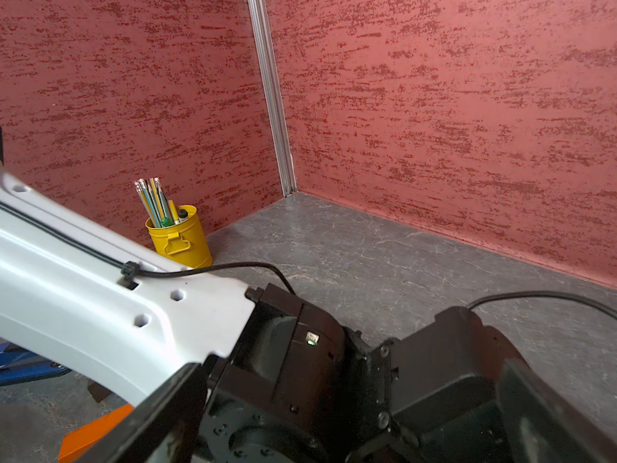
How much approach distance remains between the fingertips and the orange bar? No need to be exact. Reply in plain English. Along where the gripper points, the separation between its tips and the orange bar is 0.14 m.
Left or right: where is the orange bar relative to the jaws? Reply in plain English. From the hand's current position, the orange bar is to the left.
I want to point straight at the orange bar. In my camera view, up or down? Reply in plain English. Per the wrist feed, pointing the jaws at the orange bar needs a move down.
